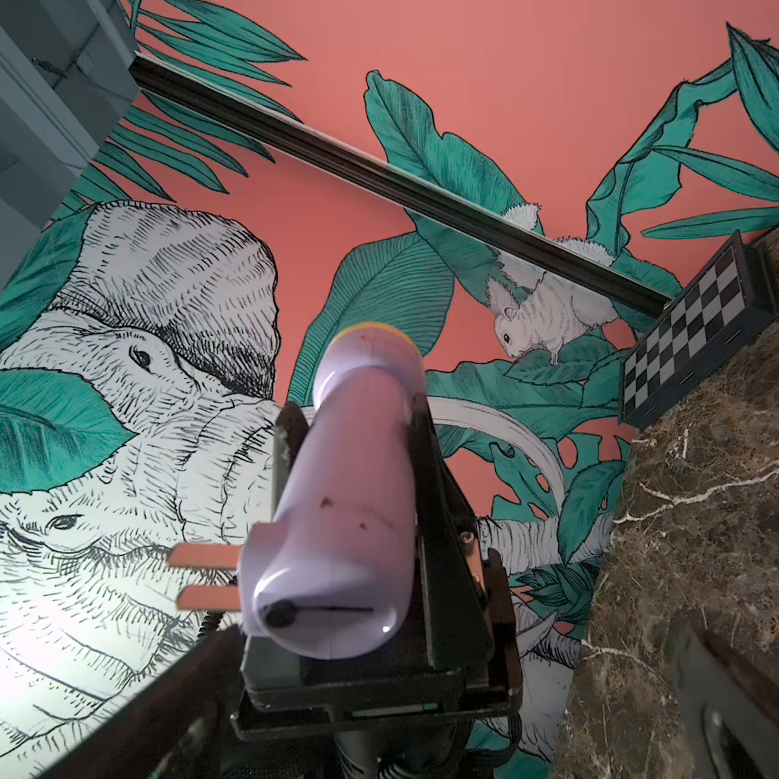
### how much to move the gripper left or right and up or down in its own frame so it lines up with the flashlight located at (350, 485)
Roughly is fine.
Left by 3cm / up by 2cm

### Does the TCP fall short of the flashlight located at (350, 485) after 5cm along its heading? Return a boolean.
False

